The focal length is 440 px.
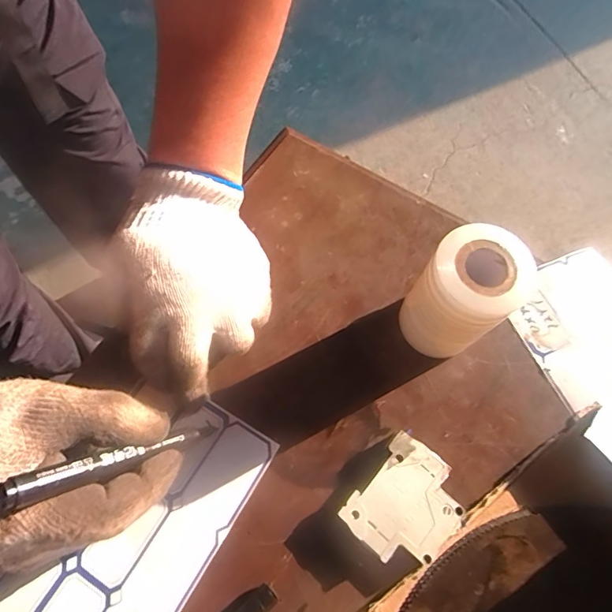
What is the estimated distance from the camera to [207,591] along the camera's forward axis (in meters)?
0.293

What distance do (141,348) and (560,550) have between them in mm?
316

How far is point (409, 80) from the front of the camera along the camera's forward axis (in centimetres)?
141.8

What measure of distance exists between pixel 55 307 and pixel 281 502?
713 millimetres

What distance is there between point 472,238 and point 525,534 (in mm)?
207

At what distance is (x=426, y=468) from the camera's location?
30.8cm

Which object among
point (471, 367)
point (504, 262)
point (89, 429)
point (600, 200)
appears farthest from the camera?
point (600, 200)

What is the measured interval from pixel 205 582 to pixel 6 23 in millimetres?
514

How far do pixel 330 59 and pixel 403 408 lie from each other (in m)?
1.486

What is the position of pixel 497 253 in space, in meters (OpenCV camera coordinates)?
(0.122, -0.033, 0.281)

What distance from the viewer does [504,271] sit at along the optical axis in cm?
27.7

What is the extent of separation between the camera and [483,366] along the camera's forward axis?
0.356 metres

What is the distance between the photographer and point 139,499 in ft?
0.814

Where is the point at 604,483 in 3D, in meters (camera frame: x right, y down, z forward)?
(0.208, 0.123, 0.307)

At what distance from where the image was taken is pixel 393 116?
1.401 meters

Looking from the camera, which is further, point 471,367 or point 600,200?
point 600,200

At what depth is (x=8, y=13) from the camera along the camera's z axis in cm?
40.9

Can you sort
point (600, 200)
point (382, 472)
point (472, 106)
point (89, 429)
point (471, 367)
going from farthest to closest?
1. point (472, 106)
2. point (600, 200)
3. point (471, 367)
4. point (382, 472)
5. point (89, 429)

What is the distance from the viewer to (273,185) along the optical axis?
0.416m

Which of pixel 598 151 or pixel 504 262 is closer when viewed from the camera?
pixel 504 262

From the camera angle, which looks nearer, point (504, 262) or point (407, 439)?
point (504, 262)

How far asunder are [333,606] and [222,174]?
1.006ft

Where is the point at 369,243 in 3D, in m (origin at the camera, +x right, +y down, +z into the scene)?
(0.057, -0.056, 0.394)
